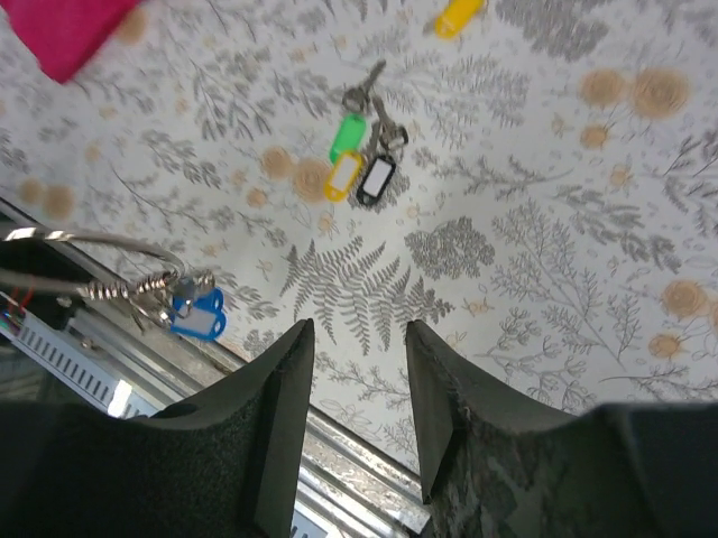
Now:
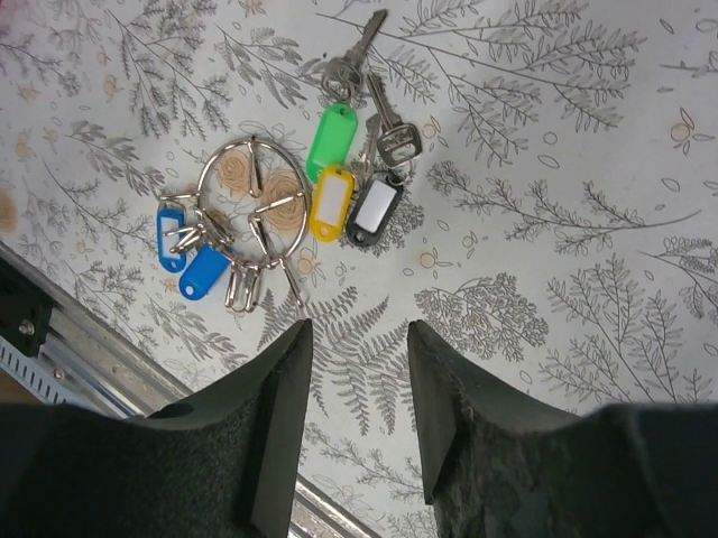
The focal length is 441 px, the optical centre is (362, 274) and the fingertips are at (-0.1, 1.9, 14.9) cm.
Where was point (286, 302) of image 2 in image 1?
[307, 254]
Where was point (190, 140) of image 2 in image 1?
[241, 141]
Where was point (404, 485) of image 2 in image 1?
[397, 394]
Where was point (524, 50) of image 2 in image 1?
[467, 83]
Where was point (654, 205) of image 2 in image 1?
[548, 167]
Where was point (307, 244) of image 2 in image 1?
[326, 208]
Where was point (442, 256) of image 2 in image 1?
[423, 208]
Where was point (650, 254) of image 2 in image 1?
[549, 197]
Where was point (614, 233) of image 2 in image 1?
[528, 185]
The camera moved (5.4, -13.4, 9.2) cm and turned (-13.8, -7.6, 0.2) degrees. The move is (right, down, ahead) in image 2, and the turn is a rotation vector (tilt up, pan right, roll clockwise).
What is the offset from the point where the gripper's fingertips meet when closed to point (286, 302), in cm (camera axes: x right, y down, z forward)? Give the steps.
Match in image 1: (307, 254)
Lens distortion: small
Without the rotation = (307, 254) rotated by (13.8, 7.6, -0.2) degrees = (365, 145)
Parallax in y = 145 - 302 = -157 px
Pixels from centre = 145 - 274 = -129 px
Depth = (focal length · move down - pixels from centre · move ahead) / parallax = (441 · (-13.4) - (-129) · 9.2) / (-157) = (-5909.4 - (-1186.8)) / (-157) = -4722.6 / (-157) = 30.1 cm
Right of the camera = (x - centre x) · depth / focal length = (286 - 362) · 30.1 / 441 = -5.2 cm
Down from the camera = (y - centre y) · depth / focal length = (302 - 274) · 30.1 / 441 = 1.9 cm
From the fingertips = (right, down, depth) - fingertips = (-5.2, 1.9, 30.1) - (-0.1, 1.9, 14.9) = (-5.1, 0.0, 15.2) cm
Between the fingers? no
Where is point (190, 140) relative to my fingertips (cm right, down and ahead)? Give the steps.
Match in image 1: (241, 141)
Lens distortion: small
Without the rotation = (241, 141) rotated by (13.8, 7.6, -0.2) degrees = (292, 20)
Parallax in y = 20 - 140 = -120 px
Pixels from centre = 20 - 274 = -254 px
Depth = (focal length · move down - pixels from centre · move ahead) / parallax = (441 · (-13.4) - (-254) · 9.2) / (-120) = (-5909.4 - (-2336.8)) / (-120) = -3572.6 / (-120) = 29.8 cm
Right of the camera ≈ -11.8 cm
Down from the camera ≈ -9.1 cm
From the fingertips = (right, down, depth) - fingertips = (-11.8, -9.1, 29.8) - (-0.1, 1.9, 14.9) = (-11.7, -11.0, 14.9) cm
Between the fingers? no
